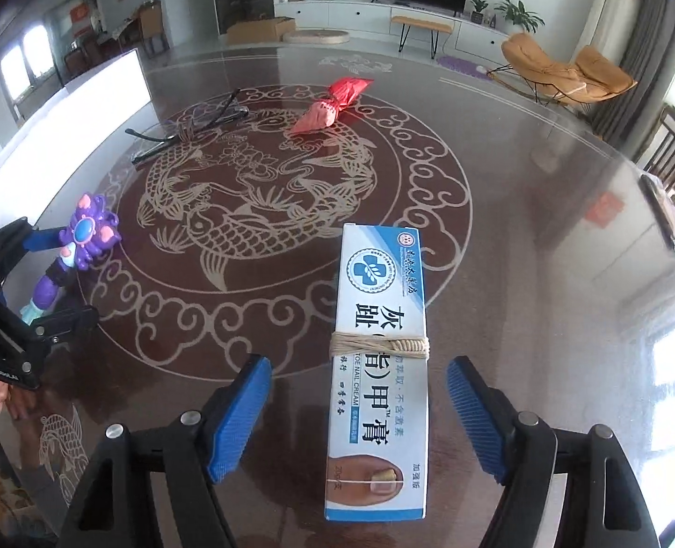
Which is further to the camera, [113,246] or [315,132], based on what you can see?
[315,132]

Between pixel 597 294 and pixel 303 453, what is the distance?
0.760ft

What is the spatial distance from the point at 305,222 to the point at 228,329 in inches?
3.25

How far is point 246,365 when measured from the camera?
0.334 ft

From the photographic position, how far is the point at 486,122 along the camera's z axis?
10.56 inches

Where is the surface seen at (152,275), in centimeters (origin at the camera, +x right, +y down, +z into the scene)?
(-12.5, 0.0, 16.6)

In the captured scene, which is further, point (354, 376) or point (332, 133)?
point (332, 133)

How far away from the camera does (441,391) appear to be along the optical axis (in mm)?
130

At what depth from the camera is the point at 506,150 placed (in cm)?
24.0

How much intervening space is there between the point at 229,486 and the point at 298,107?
1.064ft

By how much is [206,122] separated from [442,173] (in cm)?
25.1

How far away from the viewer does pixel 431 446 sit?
0.12 metres

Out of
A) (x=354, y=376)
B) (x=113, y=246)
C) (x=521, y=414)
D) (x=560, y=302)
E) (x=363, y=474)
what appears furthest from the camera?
(x=113, y=246)

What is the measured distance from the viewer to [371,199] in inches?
7.68

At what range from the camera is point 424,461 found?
8.8 centimetres

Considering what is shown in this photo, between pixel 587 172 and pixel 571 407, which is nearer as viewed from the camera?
pixel 571 407

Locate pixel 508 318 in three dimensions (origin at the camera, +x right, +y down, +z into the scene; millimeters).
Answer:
(102, 26, 149)

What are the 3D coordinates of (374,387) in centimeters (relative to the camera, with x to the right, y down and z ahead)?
(1.4, 4.4, 10.5)

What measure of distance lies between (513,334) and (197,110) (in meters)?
0.39

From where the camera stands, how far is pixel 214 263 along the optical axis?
6.68 inches

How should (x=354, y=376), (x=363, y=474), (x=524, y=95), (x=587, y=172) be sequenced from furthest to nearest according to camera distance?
1. (x=524, y=95)
2. (x=587, y=172)
3. (x=354, y=376)
4. (x=363, y=474)

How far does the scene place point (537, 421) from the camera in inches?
2.42

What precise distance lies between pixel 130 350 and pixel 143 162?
0.662 feet
